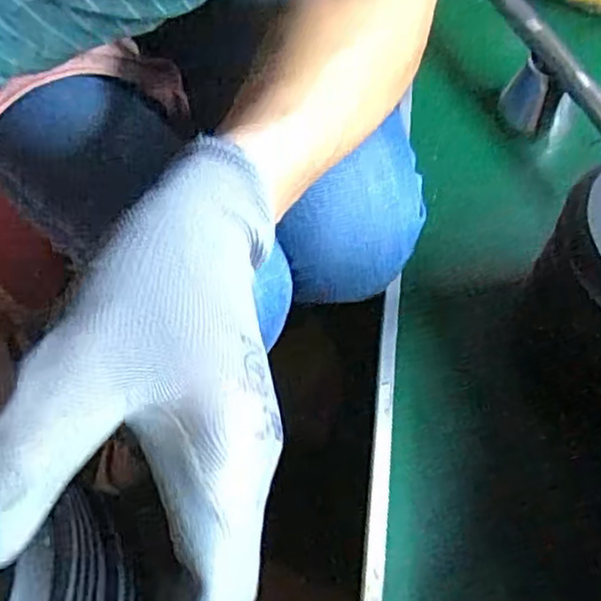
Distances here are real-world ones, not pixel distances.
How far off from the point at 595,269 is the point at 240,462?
0.625ft

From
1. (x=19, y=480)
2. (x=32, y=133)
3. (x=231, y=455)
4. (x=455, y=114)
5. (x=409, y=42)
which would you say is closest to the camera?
(x=19, y=480)

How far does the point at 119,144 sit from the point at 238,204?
19.9 centimetres

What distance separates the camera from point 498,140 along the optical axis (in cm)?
52.3

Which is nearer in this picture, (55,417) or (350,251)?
(55,417)

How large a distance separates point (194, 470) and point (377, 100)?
20.3 centimetres

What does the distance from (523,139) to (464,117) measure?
49 mm

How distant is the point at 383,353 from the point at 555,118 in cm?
23.0

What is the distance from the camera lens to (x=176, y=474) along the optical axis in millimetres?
210

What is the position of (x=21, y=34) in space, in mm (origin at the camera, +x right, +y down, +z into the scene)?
(-112, -107, 287)

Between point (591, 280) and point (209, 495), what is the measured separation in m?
0.20

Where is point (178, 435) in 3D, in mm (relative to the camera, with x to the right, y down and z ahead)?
(-35, 39, 209)

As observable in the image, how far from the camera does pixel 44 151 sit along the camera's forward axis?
0.43 meters

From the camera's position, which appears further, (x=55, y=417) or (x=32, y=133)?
(x=32, y=133)

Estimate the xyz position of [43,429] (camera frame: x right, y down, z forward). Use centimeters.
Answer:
(-6.9, 3.5, 19.6)

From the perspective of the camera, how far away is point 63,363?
0.20 meters

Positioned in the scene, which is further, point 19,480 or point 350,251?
point 350,251

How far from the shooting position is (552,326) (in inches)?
13.38

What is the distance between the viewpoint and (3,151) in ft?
1.45

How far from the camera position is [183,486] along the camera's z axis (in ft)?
0.68

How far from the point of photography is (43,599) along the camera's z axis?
197 millimetres

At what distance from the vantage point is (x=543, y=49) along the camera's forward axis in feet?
1.60

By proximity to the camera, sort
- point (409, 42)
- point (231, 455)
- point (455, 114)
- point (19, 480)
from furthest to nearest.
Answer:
point (455, 114) → point (409, 42) → point (231, 455) → point (19, 480)
